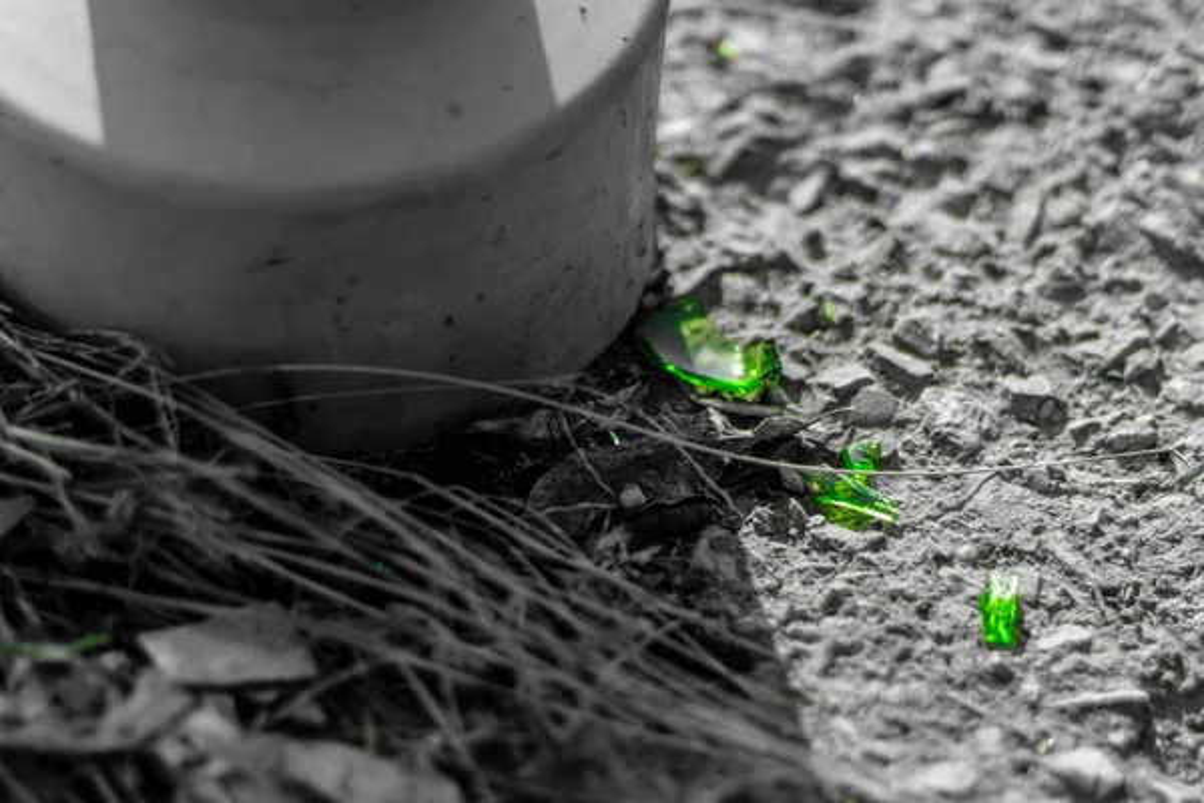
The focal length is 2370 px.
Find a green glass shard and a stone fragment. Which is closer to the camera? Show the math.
Green glass shard: pixel (707, 352), depth: about 60.2 cm
Stone fragment: pixel (946, 781), depth: about 50.8 cm
Comparison: 50.8 < 60.2
Closer to the camera: stone fragment
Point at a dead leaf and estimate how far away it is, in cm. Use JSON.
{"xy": [617, 472], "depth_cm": 55.7}
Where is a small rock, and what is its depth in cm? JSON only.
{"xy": [956, 422], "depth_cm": 58.6}
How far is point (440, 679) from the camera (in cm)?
50.5
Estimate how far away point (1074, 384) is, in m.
0.599
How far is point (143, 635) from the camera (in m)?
0.503
